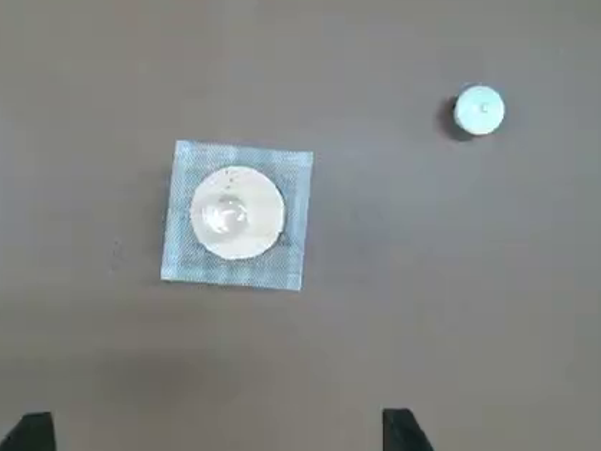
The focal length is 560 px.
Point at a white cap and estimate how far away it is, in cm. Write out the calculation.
Position in the image: (479, 105)
Edges: (455, 109), (504, 109)
Size in pixels = 504 - 455 = 49 px
True size: about 5.2 cm
Distance from the camera = focal length * true size / size in pixels = 560 * 5.2 / 49 = 59.4 cm
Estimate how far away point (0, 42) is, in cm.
63.2
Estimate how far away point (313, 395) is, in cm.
62.3
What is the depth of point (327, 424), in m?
0.622
